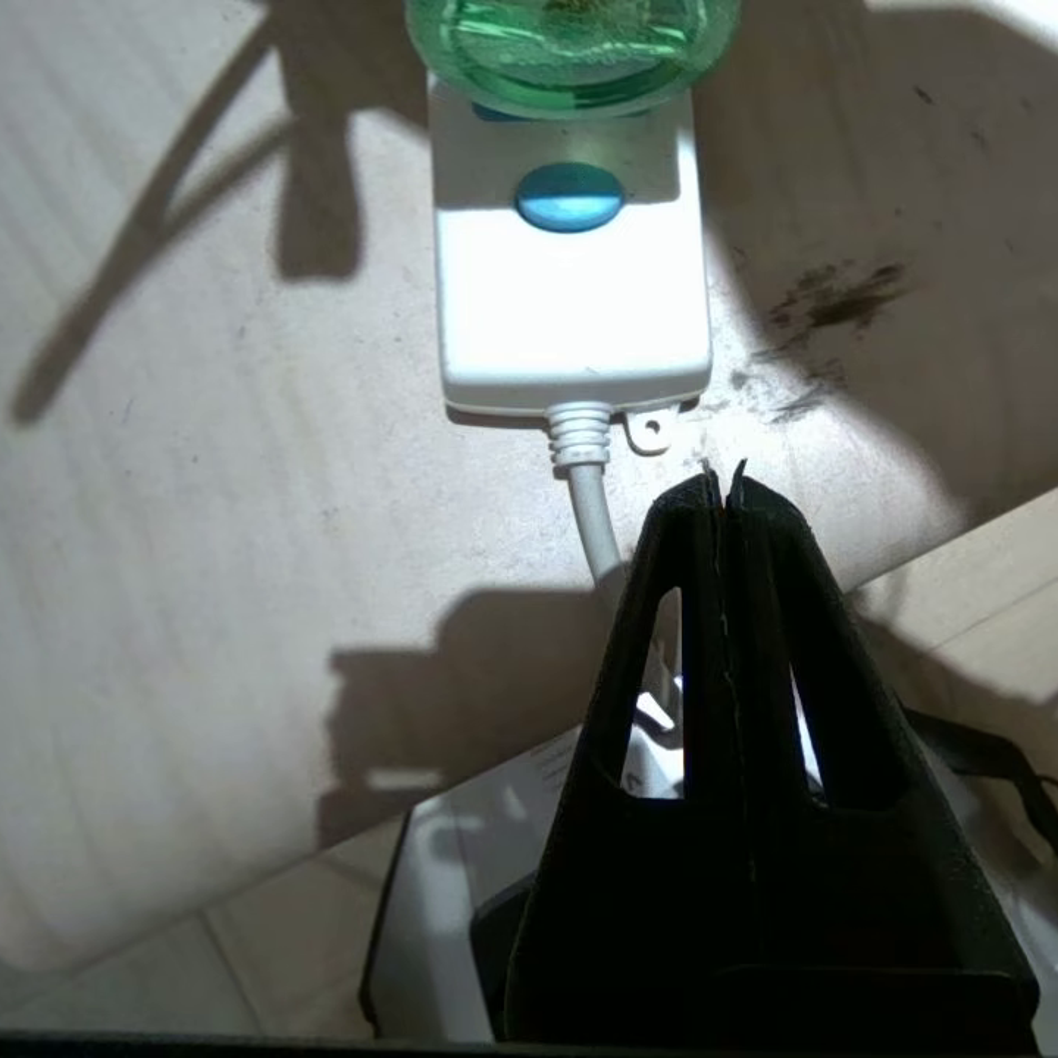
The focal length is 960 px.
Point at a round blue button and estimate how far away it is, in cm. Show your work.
Pixel: (569, 197)
Edges: (513, 198), (625, 198)
Span in the image = 625 - 513 = 112 px
Real span: about 2.2 cm
Depth = focal length * real span / span in the image = 960 * 2.2 / 112 = 18.9 cm
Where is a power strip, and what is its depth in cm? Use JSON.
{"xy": [573, 278], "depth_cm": 19.1}
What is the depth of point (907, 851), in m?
0.078
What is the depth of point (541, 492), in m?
0.221
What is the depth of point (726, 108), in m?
0.228
